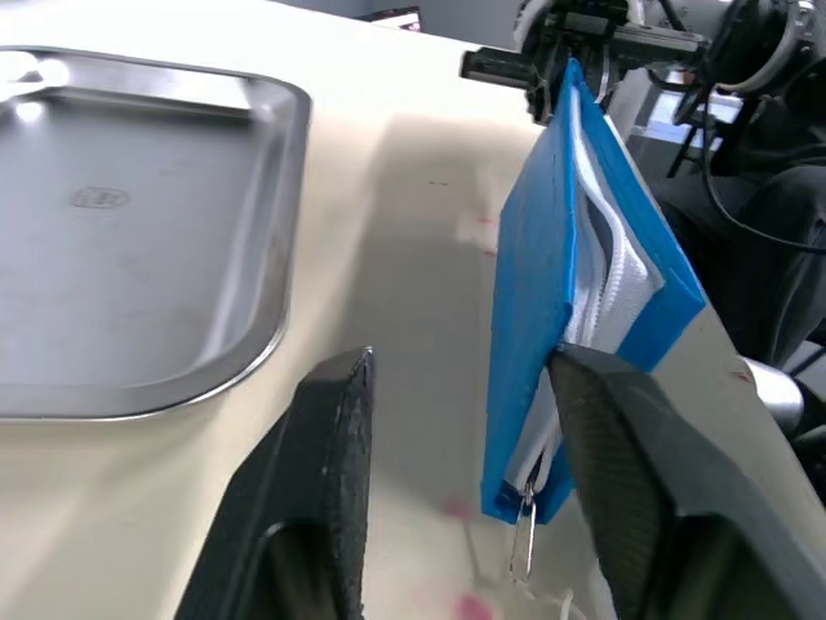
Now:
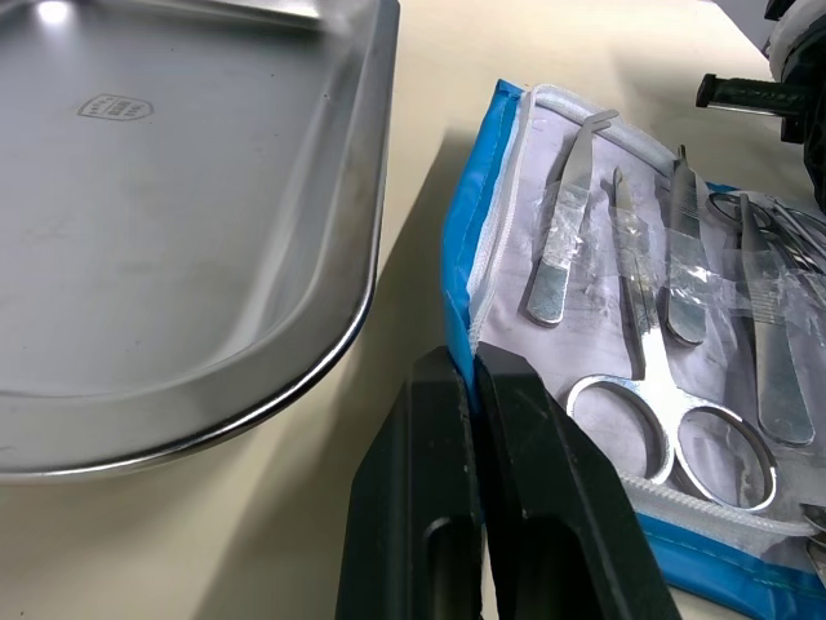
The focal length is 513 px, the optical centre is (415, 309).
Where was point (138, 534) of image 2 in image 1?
[146, 477]
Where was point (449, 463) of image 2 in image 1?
on the gripper
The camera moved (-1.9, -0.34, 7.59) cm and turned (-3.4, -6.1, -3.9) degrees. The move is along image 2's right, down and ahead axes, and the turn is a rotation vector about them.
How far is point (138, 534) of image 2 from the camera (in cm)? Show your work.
Match in image 1: (146, 477)
Lens distortion: small
Corrected for the turn = (146, 477) rotated by (3.4, 6.1, 3.9) degrees = (207, 421)
Disparity in y = 421 - 534 = -113 px
Pixels from centre = 421 - 309 = 112 px
Depth = (focal length * move down - pixels from centre * move ahead) / disparity = (513 * (-0.34) - 112 * 7.59) / (-113) = (-174.42 - 850.08) / (-113) = -1024.5 / (-113) = 9.1 cm
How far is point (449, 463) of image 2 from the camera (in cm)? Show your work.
Match in image 1: it moves with the camera, so can't triangulate
Estimated depth: about 6.4 cm
